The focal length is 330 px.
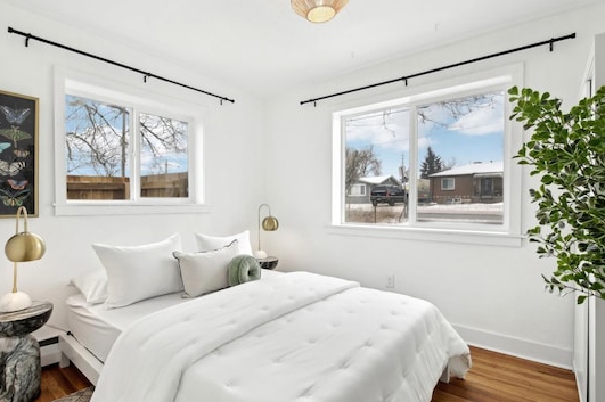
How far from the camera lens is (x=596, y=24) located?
2.43 metres

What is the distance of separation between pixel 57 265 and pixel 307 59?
2.74 m

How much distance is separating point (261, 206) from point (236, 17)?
2192mm

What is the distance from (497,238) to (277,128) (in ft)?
8.46

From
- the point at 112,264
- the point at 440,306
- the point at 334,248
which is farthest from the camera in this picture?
the point at 334,248

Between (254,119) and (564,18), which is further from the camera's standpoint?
(254,119)

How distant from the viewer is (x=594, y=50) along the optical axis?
59.1 inches

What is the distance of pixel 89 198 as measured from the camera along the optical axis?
2.68 metres

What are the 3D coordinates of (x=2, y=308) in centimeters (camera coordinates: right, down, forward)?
(-178, 63, 182)

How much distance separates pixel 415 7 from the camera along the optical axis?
240 centimetres

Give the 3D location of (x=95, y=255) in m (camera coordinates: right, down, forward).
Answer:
(-1.69, 0.44, 2.57)

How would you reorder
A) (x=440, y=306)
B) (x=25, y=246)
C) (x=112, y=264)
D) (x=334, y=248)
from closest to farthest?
(x=25, y=246) → (x=112, y=264) → (x=440, y=306) → (x=334, y=248)

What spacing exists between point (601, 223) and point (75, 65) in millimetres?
3271

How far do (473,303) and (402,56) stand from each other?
224cm

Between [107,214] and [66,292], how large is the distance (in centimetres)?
67

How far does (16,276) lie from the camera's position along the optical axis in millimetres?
2027

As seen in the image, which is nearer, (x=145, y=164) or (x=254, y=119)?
(x=145, y=164)

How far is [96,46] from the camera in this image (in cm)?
261

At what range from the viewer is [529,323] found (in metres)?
2.62

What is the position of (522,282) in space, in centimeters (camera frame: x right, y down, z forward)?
(166, 62, 264)

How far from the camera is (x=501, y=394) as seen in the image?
211cm

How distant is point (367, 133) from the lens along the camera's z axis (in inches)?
143

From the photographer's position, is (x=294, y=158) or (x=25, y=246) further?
(x=294, y=158)
